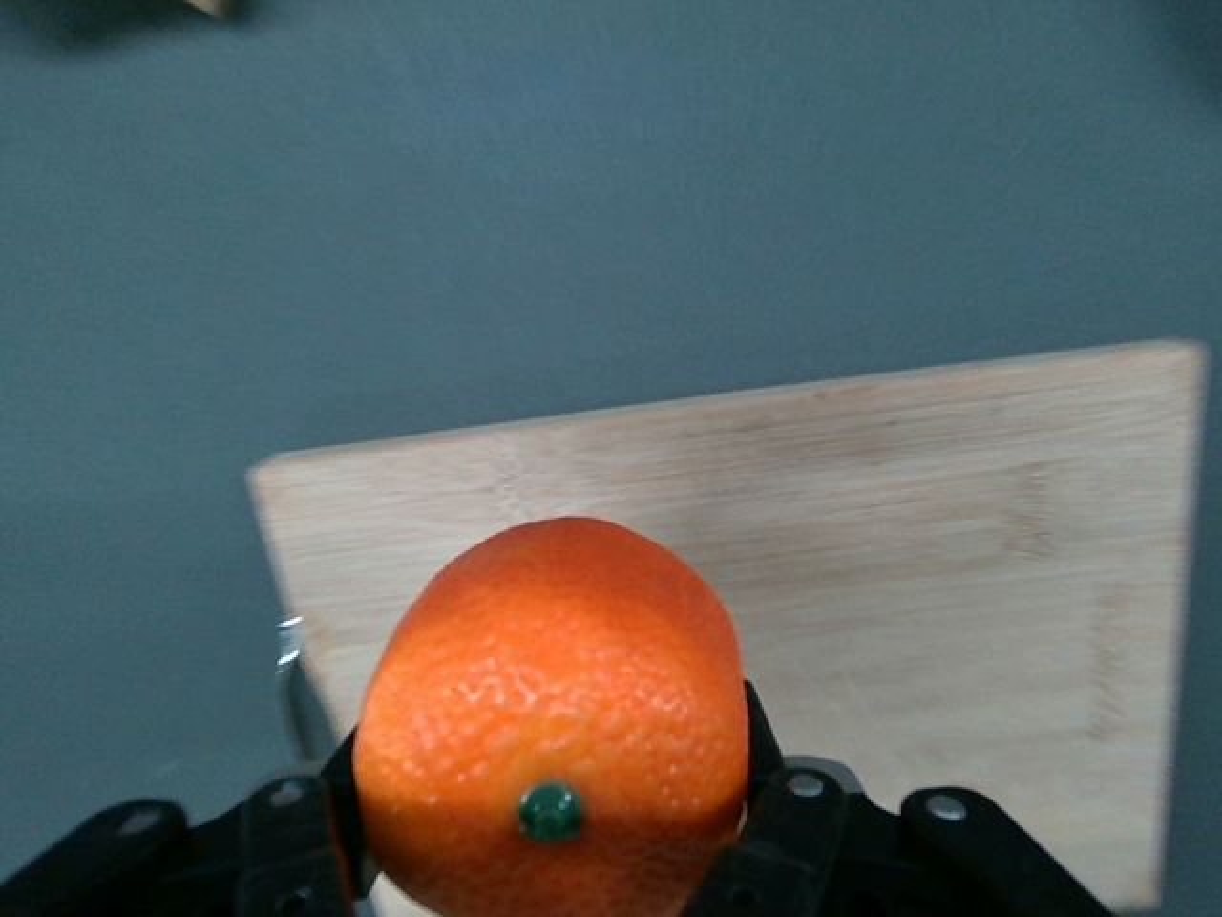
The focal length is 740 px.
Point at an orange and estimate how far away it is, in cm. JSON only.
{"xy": [548, 755], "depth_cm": 10.1}
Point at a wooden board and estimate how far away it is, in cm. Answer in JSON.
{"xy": [940, 549], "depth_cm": 26.6}
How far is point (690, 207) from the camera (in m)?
0.249
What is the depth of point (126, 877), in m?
0.096
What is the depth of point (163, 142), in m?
0.246
